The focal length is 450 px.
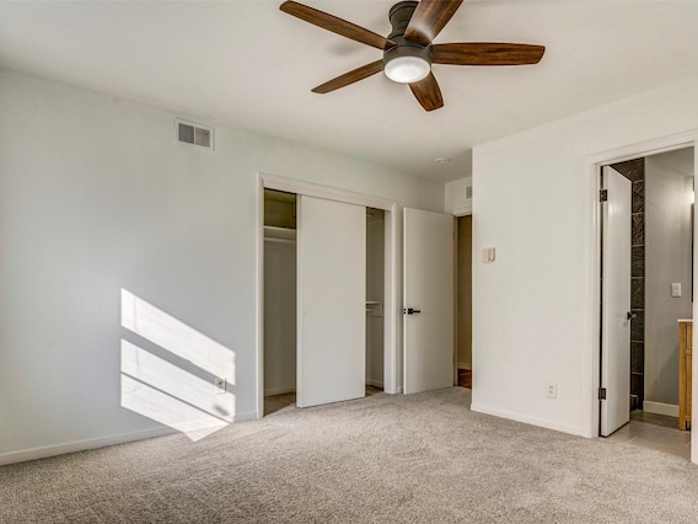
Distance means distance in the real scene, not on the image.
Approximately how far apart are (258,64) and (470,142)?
2146 mm

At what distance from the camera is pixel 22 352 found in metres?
2.92

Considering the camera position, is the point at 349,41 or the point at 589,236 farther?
the point at 589,236

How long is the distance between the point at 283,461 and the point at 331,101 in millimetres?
2479

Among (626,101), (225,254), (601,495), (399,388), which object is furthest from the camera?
(399,388)

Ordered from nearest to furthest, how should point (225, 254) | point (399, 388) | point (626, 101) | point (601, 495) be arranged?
point (601, 495) → point (626, 101) → point (225, 254) → point (399, 388)

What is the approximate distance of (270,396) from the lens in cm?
478

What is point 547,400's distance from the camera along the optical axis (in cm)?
358

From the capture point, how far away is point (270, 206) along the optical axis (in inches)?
211

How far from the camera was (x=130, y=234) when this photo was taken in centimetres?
335

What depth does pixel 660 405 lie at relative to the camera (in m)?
4.08

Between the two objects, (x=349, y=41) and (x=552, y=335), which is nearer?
(x=349, y=41)

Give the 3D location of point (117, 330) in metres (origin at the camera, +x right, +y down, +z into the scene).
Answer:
(-1.64, 0.48, 3.25)

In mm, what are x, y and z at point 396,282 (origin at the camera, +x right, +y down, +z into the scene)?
(525, 223, 4936)

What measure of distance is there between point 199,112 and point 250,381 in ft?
7.33

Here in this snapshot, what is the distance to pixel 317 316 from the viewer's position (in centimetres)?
439

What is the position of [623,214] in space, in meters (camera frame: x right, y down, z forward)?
(2.28, -0.39, 3.65)

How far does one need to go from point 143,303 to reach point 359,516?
2.18 metres

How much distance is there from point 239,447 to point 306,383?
119 centimetres

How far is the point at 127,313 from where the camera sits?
330 cm

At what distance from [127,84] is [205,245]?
126cm

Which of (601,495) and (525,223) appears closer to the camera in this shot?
(601,495)

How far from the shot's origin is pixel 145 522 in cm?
214
